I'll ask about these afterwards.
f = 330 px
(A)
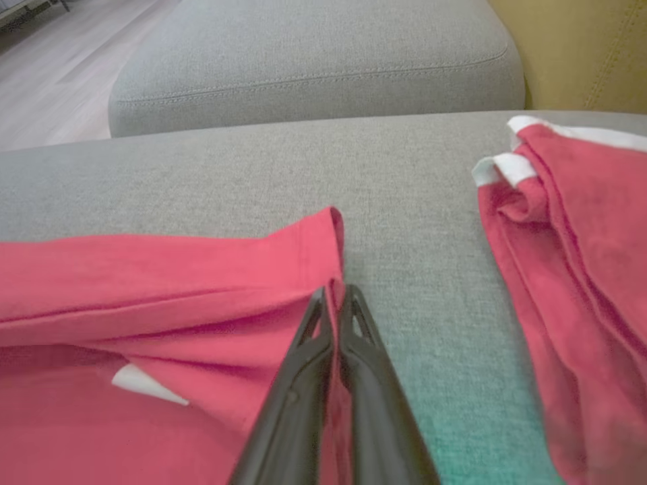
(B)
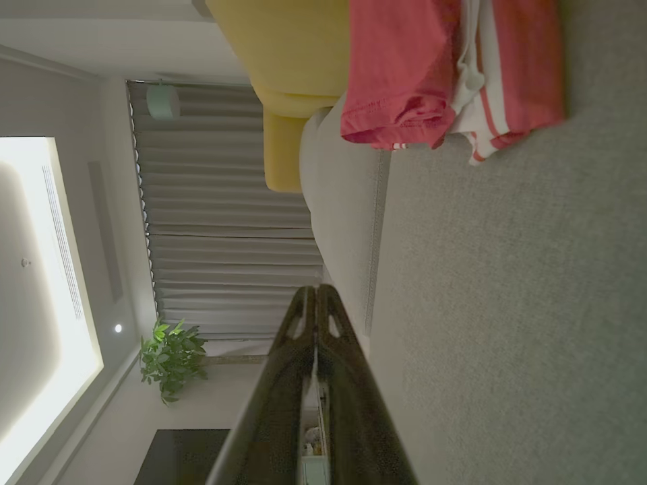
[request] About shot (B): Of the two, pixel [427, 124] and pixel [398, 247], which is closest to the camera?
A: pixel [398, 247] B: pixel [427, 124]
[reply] B: pixel [427, 124]
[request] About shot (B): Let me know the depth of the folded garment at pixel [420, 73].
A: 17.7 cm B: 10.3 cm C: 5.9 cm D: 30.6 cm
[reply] A: 17.7 cm
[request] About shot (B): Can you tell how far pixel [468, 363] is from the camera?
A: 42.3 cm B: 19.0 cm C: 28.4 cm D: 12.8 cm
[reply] B: 19.0 cm
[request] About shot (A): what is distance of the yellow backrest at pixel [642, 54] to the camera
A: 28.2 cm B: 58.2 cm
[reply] A: 28.2 cm
